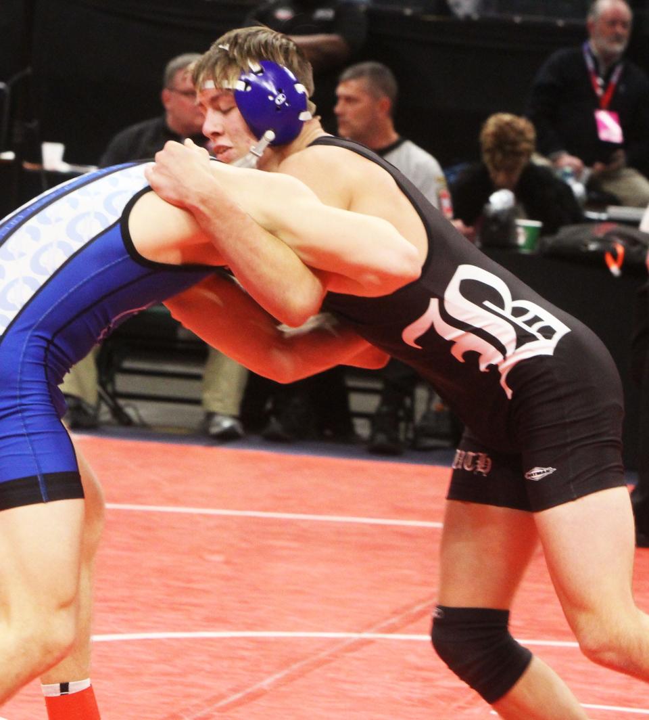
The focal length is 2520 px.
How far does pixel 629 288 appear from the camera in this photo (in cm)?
1272

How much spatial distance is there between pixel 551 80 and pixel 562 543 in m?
11.0

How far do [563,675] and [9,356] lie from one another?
9.77 feet

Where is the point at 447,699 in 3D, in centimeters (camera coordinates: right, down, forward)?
(33, 90, 672)

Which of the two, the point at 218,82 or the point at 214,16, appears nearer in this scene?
the point at 218,82

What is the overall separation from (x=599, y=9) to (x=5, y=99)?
3.67 metres

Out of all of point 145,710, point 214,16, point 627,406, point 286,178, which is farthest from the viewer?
point 214,16

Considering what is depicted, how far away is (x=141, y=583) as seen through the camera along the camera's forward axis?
862 centimetres

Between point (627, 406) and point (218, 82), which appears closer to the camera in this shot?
point (218, 82)

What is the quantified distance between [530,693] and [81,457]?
3.67 feet

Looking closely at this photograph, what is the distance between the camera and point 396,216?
5.13m

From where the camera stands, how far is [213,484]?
11.7 metres

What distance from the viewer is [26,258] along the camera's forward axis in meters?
4.69

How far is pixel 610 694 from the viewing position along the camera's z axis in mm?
6879

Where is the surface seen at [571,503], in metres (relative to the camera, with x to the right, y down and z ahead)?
(0.50, 0.29, 5.06)

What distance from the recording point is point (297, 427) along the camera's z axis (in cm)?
1383

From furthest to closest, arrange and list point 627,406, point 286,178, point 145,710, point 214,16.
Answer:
point 214,16, point 627,406, point 145,710, point 286,178

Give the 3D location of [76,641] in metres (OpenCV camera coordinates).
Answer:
(-0.52, 0.59, 5.26)

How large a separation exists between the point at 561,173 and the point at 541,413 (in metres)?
10.0

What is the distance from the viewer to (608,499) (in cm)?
509

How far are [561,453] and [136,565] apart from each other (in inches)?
163

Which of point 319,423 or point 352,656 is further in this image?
point 319,423

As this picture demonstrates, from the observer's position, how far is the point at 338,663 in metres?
7.18
